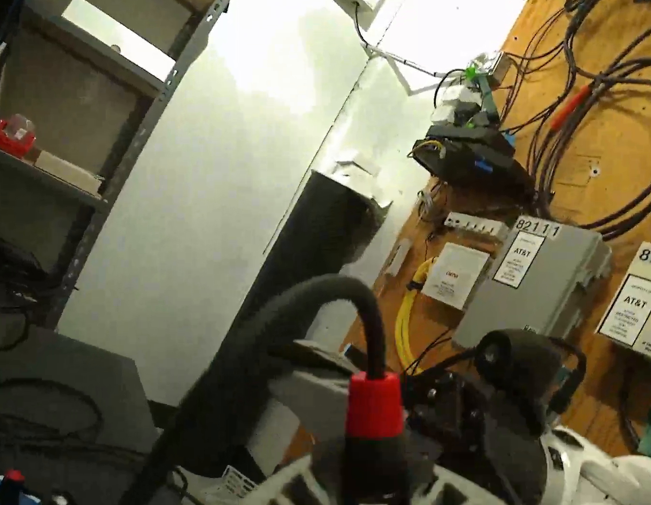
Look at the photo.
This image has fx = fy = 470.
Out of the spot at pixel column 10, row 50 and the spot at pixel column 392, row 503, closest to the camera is the spot at pixel column 392, row 503.
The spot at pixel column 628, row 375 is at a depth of 84.9 cm.
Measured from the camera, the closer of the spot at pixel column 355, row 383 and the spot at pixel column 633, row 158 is the spot at pixel column 355, row 383.
